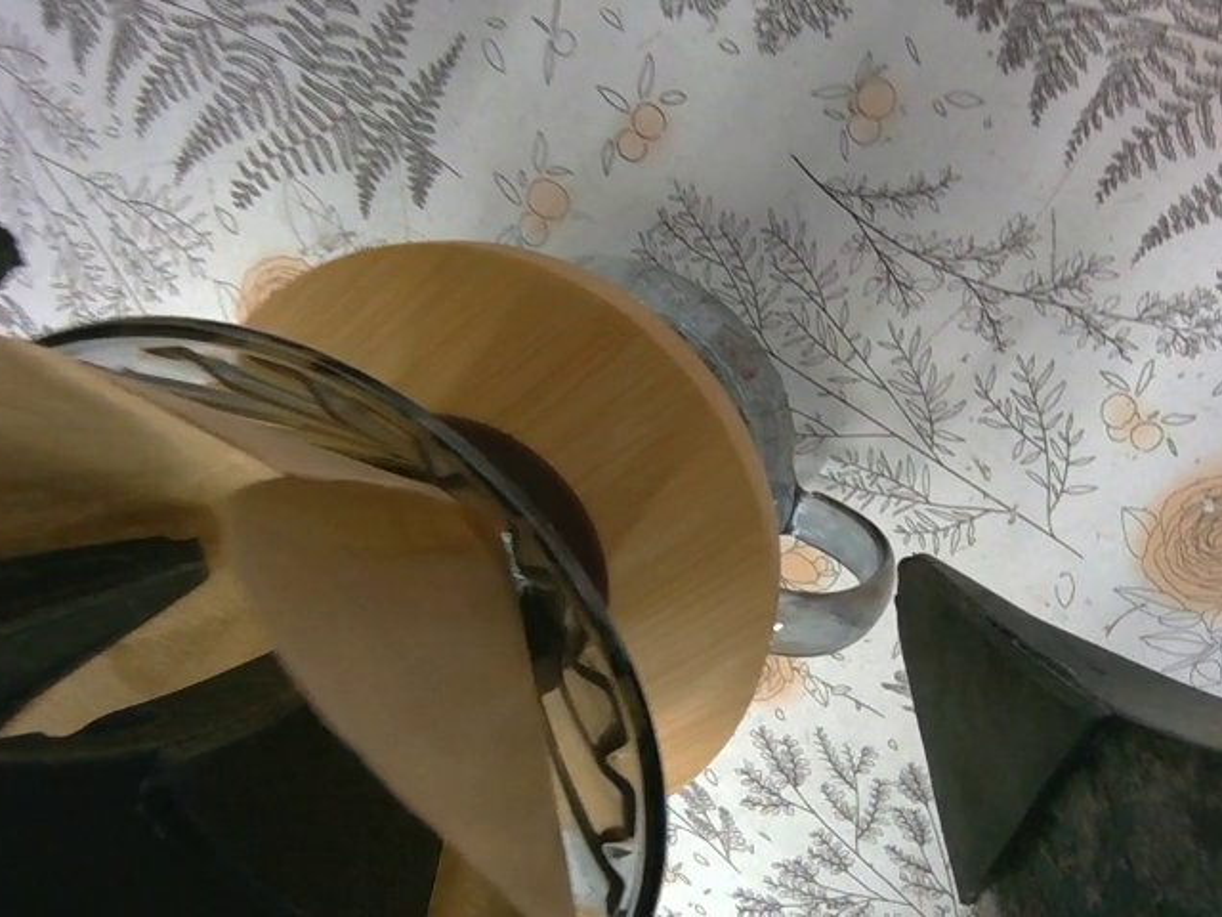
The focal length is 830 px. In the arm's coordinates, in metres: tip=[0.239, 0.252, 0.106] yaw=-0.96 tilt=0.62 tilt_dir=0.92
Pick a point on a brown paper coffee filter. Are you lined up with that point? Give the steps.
Brown paper coffee filter: at (44, 459)
Going straight down, the gripper lands at: (692, 569)
Offset right in the image ≈ -0.067 m
Offset up in the image ≈ 0.033 m
Image right, in the arm's axes = (cos(yaw), sin(yaw)) = (cos(-0.96), sin(-0.96)) = (0.574, -0.819)
Image up, in the arm's axes = (-sin(yaw), cos(yaw)) = (0.819, 0.574)
Move = offset right * image right + offset up * image up = -0.067 * (0.574, -0.819) + 0.033 * (0.819, 0.574) = (-0.011, 0.074) m
New position = tip + move = (0.239, 0.252) + (-0.011, 0.074) = (0.228, 0.326) m
Length of the move = sqrt((-0.011)^2 + 0.074^2) = 0.075 m
Lined up (within 0.02 m)? 0.075 >= 0.02, so no
